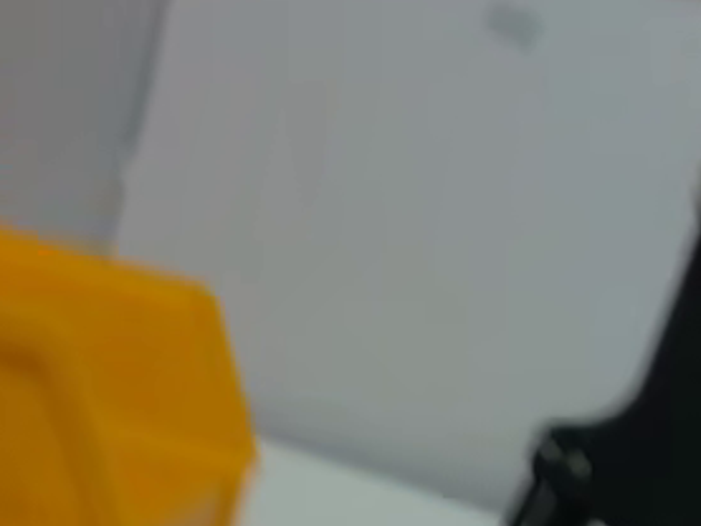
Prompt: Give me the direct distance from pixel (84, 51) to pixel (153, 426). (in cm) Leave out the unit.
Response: 30.7

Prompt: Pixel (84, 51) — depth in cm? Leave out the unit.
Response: 82.5

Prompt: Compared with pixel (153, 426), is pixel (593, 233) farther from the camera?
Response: yes

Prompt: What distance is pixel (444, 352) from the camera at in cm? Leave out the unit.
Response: 86.1

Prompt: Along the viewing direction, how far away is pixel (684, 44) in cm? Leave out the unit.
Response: 82.1

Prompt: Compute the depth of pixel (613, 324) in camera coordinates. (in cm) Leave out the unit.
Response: 83.7

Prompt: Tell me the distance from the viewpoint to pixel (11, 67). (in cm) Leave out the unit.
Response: 76.1

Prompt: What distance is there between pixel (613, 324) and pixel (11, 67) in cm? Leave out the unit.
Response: 34.2

